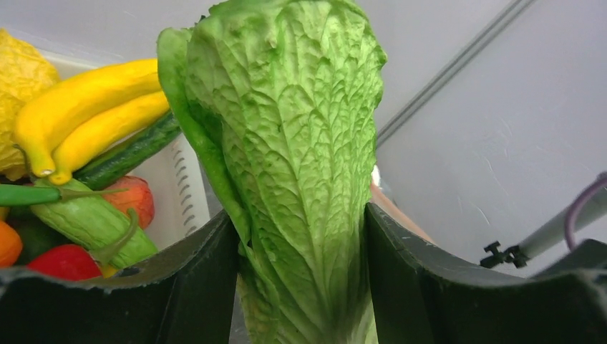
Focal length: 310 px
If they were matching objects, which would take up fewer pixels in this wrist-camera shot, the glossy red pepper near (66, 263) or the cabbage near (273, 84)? the glossy red pepper
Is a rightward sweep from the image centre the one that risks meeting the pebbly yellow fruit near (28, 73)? no
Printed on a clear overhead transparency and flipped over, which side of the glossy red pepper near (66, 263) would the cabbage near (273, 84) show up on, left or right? left
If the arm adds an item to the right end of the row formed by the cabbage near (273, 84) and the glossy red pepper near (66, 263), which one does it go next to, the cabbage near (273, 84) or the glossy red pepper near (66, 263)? the cabbage
